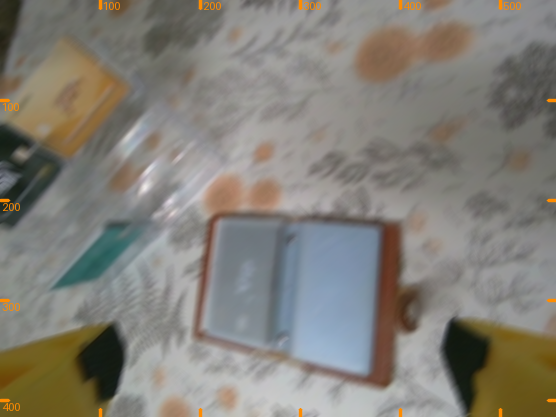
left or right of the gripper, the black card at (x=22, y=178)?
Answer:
left
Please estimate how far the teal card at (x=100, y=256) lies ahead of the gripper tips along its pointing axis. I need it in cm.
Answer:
19.8
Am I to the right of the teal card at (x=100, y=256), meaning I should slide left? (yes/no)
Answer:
yes
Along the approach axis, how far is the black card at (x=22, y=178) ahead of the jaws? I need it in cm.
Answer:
21.5
